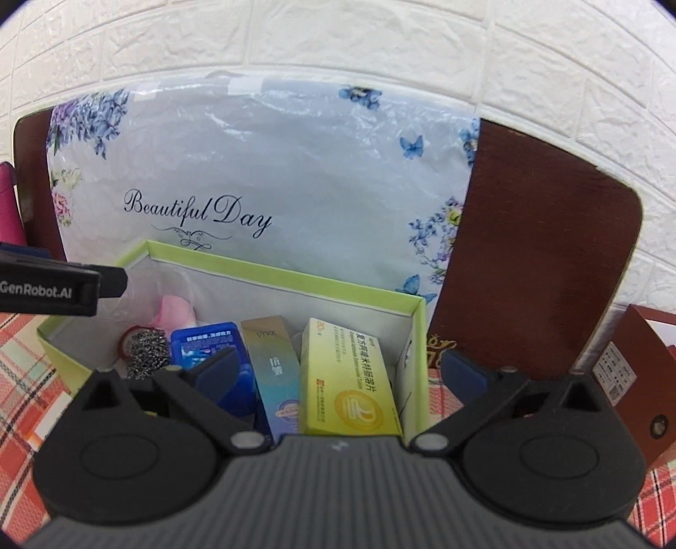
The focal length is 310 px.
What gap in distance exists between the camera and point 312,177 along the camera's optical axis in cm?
23.8

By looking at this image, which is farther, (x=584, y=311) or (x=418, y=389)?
(x=584, y=311)

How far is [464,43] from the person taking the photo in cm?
18.8

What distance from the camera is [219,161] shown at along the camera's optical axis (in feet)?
0.786

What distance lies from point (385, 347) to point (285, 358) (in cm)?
9.1

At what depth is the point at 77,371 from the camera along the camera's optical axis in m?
0.141

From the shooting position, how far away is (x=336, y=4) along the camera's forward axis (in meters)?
0.185

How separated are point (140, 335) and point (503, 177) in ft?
1.057

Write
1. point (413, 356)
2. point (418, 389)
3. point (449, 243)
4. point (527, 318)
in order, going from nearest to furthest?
1. point (418, 389)
2. point (413, 356)
3. point (449, 243)
4. point (527, 318)

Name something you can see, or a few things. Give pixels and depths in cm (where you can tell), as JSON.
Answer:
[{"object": "steel scourer", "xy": [146, 351], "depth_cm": 21.0}, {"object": "yellow medicine box", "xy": [348, 379], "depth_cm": 21.0}, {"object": "blue pack", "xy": [211, 346]}, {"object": "slim gold-blue carton", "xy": [272, 372], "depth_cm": 22.7}, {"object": "brown box", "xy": [633, 372]}, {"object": "green-rimmed box", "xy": [295, 277], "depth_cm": 26.4}]

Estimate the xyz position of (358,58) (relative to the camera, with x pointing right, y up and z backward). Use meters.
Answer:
(0.015, 0.171, -0.208)

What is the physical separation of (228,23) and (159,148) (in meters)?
0.131

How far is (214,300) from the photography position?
291mm

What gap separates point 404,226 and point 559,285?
0.549 feet

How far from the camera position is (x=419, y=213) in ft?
0.786

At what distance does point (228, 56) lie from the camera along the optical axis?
0.216 meters

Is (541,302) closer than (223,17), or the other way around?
(223,17)

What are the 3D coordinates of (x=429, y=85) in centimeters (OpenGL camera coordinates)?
(7.2, 15.0, -21.1)
